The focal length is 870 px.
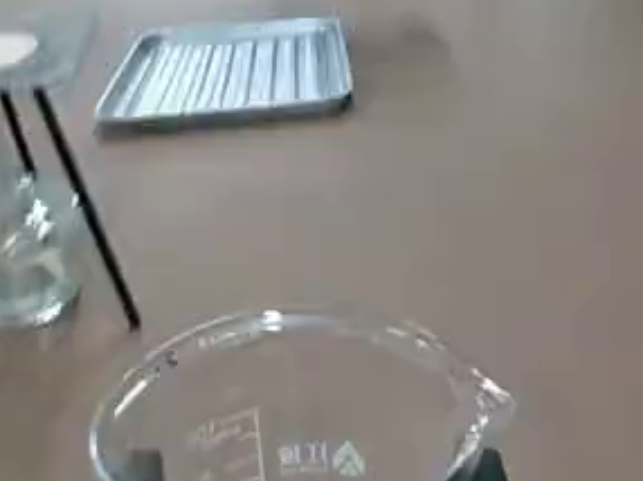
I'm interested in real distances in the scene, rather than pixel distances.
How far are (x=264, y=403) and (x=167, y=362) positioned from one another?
0.069 feet

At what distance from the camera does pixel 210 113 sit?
2.114 ft

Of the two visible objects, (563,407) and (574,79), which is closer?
(563,407)

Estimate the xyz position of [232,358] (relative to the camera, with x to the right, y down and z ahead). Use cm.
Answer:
(-1.8, 2.4, 18.0)

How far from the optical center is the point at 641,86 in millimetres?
639

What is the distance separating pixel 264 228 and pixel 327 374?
1.038 ft

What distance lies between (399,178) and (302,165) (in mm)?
69

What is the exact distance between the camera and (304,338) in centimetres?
18.2

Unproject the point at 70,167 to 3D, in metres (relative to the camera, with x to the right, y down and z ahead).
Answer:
(-0.109, -0.032, 0.384)

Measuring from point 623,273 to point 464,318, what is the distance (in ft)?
0.28

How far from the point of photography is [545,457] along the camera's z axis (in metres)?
0.31

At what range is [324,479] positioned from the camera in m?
0.18

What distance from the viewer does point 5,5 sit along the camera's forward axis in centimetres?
112.3

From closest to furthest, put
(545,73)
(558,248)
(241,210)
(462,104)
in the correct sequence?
(558,248) < (241,210) < (462,104) < (545,73)

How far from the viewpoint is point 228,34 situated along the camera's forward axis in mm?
844

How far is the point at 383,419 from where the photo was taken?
0.582 ft

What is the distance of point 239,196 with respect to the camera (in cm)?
53.3

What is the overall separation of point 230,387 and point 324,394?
0.02 meters

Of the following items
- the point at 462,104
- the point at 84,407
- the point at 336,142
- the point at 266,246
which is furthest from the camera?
the point at 462,104

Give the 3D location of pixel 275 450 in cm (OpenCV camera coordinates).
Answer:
(-0.9, 4.2, 17.9)

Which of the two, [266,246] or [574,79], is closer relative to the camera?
[266,246]

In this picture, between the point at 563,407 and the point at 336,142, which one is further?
the point at 336,142

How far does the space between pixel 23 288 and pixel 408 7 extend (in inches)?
24.58
